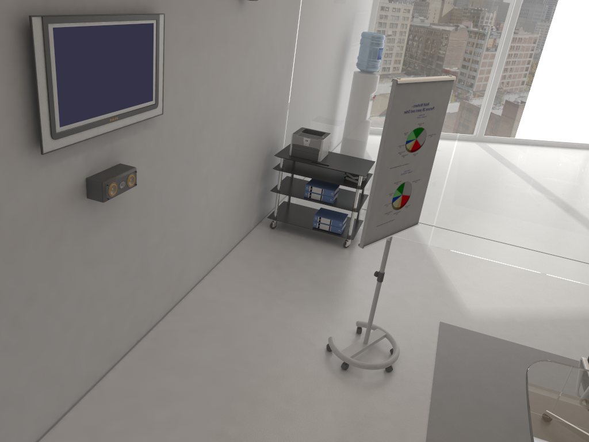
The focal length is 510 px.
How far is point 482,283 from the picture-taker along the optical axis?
5.17 m

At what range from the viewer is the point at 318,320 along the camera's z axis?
4.24 meters

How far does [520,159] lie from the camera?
5.19 m

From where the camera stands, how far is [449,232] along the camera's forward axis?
570cm

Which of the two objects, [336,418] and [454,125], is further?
[454,125]

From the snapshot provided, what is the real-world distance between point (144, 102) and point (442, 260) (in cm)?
372

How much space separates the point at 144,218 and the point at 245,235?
83.9 inches

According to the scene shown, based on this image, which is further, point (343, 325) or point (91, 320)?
point (343, 325)

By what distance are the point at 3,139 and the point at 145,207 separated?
1268 mm

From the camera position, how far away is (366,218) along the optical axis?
10.5ft

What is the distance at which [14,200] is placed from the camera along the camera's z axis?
228 cm

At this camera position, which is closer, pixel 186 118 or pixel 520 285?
pixel 186 118

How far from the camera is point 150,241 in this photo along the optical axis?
11.6 ft

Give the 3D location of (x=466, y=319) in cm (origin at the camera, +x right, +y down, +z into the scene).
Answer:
(153, 88, 454)

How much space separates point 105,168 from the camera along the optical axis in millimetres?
2862

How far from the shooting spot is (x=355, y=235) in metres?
5.50

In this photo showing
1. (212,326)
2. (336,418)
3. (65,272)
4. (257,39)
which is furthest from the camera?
(257,39)

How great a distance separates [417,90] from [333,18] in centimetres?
262

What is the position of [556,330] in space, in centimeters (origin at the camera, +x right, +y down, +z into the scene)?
(234, 98, 456)

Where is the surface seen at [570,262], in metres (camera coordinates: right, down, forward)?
(2.93, 0.44, 5.40)

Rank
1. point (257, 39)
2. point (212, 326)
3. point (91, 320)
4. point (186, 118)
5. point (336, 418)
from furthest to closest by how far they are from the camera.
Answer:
point (257, 39) → point (212, 326) → point (186, 118) → point (336, 418) → point (91, 320)

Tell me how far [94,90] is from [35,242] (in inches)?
31.5

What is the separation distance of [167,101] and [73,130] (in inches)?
37.6
